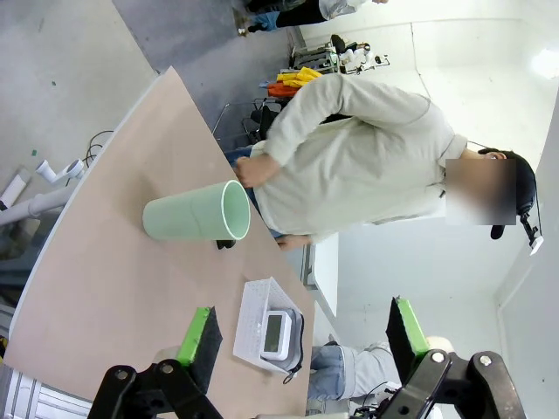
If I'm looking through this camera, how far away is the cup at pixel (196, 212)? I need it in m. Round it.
0.43 m from the camera.

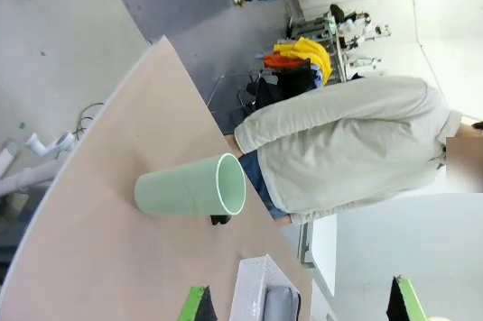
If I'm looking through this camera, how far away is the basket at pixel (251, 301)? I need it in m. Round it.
0.73 m from the camera.

